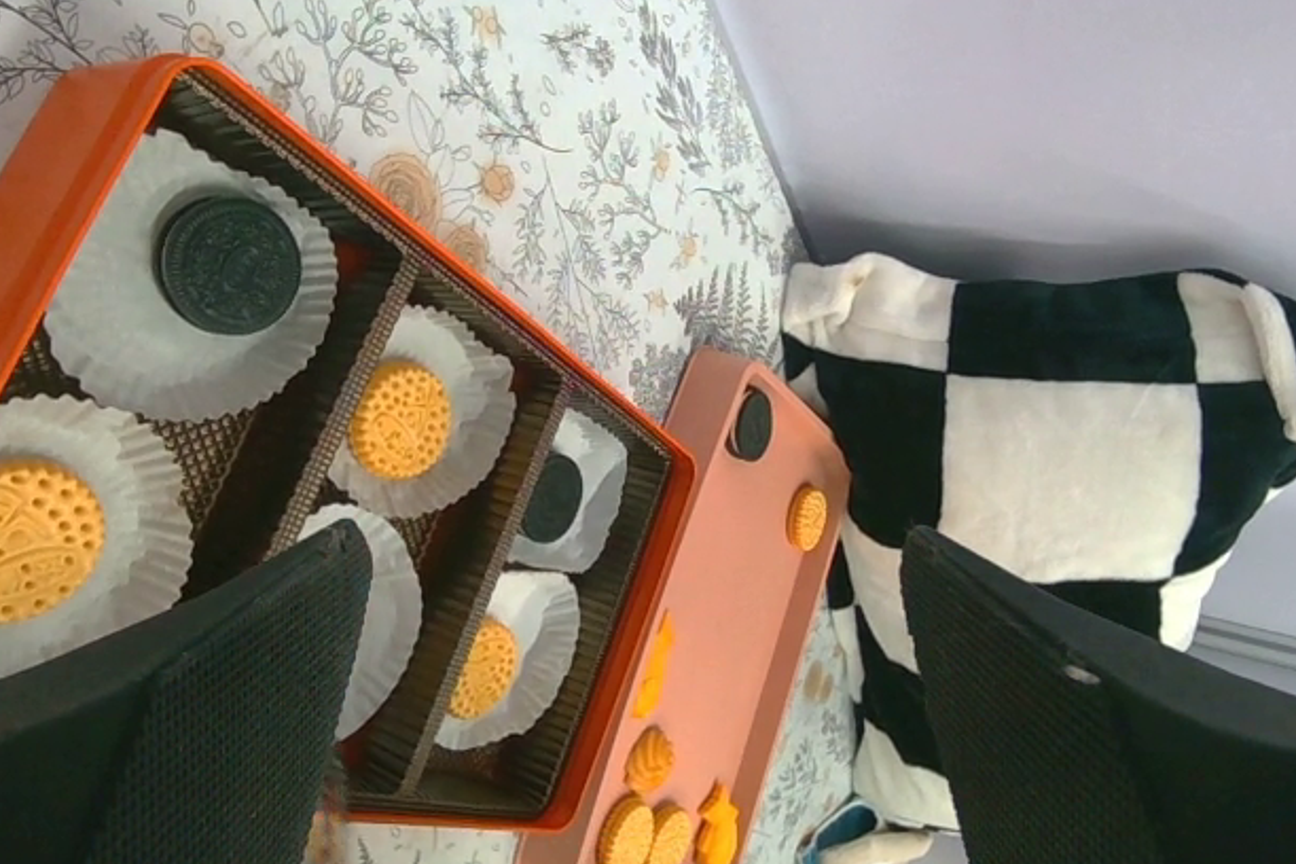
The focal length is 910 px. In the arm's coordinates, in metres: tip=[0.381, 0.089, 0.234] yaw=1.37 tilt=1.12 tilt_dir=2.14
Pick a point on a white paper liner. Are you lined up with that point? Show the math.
White paper liner: pixel (155, 369)
Spot straight below the gripper: (53, 408)
Offset right in the picture ≈ 0.034 m
Offset up in the picture ≈ 0.007 m
Picture right, in the arm's axes = (cos(yaw), sin(yaw)) = (cos(1.37), sin(1.37)) = (0.199, 0.980)
Picture up, in the arm's axes = (-sin(yaw), cos(yaw)) = (-0.980, 0.199)
Move = offset right × picture right + offset up × picture up = 0.034 × (0.199, 0.980) + 0.007 × (-0.980, 0.199) = (0.000, 0.035) m
Target = tip + move = (0.381, 0.089) + (0.000, 0.035) = (0.381, 0.124) m
Length of the move = √(0.000² + 0.035²) = 0.035 m
Lined up (within 0.02 m)? 0.035 ≥ 0.02, so no
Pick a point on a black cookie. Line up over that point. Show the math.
Black cookie: pixel (231, 259)
Spot straight below the gripper: (53, 408)
Offset right in the picture ≈ 0.057 m
Offset up in the picture ≈ 0.042 m
Picture right, in the arm's axes = (cos(yaw), sin(yaw)) = (cos(1.37), sin(1.37)) = (0.199, 0.980)
Picture up, in the arm's axes = (-sin(yaw), cos(yaw)) = (-0.980, 0.199)
Move = offset right × picture right + offset up × picture up = 0.057 × (0.199, 0.980) + 0.042 × (-0.980, 0.199) = (-0.030, 0.064) m
Target = tip + move = (0.381, 0.089) + (-0.030, 0.064) = (0.351, 0.153) m
Length of the move = √((-0.030)² + 0.064²) = 0.071 m
Lined up before moving (within 0.02 m)? 0.071 ≥ 0.02, so no
